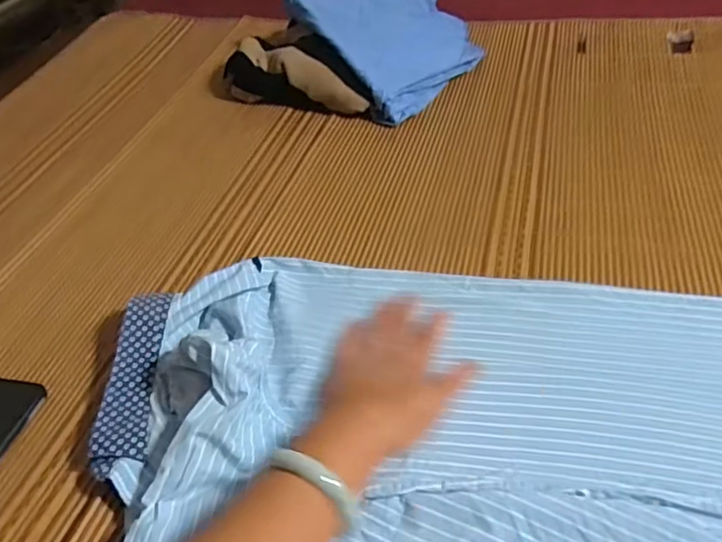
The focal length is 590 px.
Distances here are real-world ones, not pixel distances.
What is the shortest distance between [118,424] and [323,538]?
200 millimetres

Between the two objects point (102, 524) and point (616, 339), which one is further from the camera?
point (616, 339)

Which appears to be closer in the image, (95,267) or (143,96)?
(95,267)

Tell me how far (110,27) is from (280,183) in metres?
0.625

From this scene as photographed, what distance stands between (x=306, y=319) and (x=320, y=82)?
1.344 feet

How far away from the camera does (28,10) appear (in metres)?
1.990

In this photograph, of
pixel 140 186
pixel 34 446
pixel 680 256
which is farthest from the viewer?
pixel 140 186

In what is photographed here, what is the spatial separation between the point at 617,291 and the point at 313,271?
293 mm

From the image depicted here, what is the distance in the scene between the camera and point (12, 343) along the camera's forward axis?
1.863 feet

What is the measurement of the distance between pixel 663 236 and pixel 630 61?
0.379 m

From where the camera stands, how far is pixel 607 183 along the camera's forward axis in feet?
2.276

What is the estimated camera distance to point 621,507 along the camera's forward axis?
1.344 feet

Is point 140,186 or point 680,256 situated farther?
point 140,186

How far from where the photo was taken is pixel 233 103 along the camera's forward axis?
2.953 feet

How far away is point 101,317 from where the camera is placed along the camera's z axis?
58.1cm

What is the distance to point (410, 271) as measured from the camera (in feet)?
1.986

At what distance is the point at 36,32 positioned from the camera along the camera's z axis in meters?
2.069

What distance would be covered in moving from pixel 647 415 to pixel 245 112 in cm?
67.3

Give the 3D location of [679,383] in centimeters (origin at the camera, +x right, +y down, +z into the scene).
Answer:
(25.6, 9.0, 48.5)

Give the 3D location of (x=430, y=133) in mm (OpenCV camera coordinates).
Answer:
(94, -187, 799)

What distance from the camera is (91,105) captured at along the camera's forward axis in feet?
2.984

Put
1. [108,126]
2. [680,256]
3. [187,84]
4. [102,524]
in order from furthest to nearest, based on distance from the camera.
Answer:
1. [187,84]
2. [108,126]
3. [680,256]
4. [102,524]

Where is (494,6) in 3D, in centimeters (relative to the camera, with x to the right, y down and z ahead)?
(27.2, -54.1, 119.8)
